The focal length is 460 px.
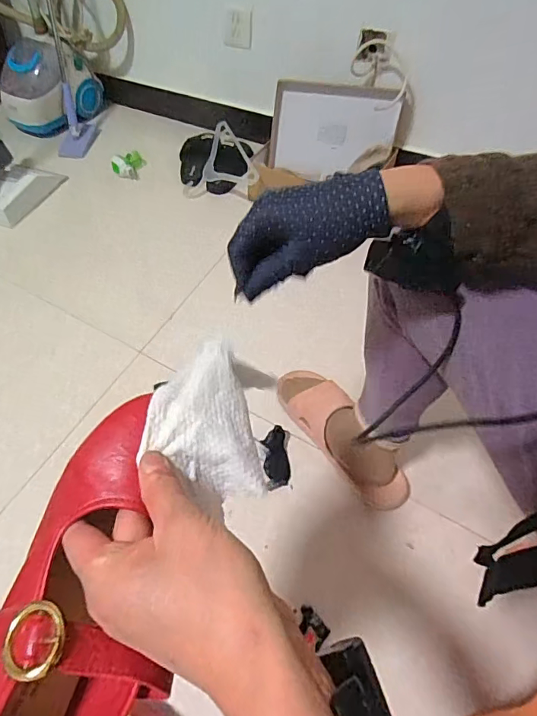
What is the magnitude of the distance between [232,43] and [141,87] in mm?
422

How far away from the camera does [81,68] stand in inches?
53.93

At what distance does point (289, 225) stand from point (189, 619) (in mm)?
244

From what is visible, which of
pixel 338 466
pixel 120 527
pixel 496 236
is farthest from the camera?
pixel 338 466

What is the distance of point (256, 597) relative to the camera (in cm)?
21.9

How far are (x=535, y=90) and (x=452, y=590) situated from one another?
3.537ft

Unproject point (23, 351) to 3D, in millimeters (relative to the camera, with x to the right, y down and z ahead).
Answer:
(-533, -19, 939)

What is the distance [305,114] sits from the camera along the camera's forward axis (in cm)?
116.0

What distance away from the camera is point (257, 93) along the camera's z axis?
54.22 inches

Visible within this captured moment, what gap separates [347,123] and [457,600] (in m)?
1.055

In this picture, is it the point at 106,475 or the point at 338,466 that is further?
the point at 338,466

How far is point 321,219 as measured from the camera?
32.3 cm

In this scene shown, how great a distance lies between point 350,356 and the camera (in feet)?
3.139

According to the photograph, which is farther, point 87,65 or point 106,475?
point 87,65

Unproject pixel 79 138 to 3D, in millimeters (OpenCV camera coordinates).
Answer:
(-638, -743, 1374)

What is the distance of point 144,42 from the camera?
131.4 centimetres

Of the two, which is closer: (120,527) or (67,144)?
(120,527)

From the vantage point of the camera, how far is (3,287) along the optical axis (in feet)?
3.387

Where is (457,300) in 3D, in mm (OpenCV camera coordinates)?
(163, -56, 420)

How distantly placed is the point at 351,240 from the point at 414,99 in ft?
3.349

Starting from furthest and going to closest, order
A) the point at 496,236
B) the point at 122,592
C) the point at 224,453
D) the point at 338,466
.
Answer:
the point at 338,466 → the point at 496,236 → the point at 224,453 → the point at 122,592

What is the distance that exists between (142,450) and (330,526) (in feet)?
1.886

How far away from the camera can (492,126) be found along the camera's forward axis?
3.900 ft
